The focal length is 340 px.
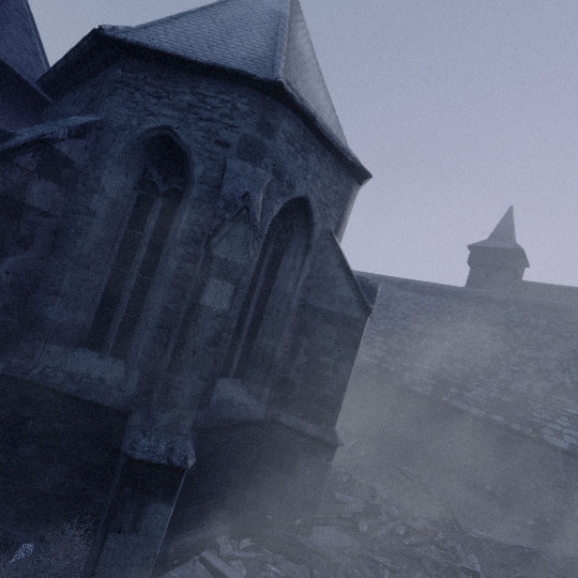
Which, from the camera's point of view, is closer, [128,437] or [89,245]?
[128,437]

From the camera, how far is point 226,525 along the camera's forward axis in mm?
6296

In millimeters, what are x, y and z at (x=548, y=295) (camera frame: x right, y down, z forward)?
(20861, 546, 27914)

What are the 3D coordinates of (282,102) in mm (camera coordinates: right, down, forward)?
(-113, -2931, 5350)

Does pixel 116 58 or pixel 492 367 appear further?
pixel 492 367

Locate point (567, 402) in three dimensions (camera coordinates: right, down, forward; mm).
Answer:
(10132, 4141, 12658)

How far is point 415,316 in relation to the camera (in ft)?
64.2

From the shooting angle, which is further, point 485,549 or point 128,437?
point 485,549

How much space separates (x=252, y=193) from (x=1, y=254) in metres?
3.45

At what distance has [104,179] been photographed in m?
5.13

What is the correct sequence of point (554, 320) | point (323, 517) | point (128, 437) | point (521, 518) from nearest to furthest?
1. point (128, 437)
2. point (323, 517)
3. point (521, 518)
4. point (554, 320)

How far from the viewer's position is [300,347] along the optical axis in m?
6.87

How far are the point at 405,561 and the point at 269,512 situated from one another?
10.9 ft

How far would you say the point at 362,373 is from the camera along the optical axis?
16399 millimetres

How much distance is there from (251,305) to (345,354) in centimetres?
205

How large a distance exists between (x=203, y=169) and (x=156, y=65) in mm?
1865

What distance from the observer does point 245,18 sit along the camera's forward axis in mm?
6616

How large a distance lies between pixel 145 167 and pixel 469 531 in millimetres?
12178

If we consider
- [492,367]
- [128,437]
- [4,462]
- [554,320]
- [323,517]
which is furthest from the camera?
[554,320]

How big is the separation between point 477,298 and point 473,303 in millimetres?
628

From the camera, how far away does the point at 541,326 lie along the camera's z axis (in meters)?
16.6

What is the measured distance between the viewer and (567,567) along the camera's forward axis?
8084mm

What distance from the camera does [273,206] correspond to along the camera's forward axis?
18.4 feet
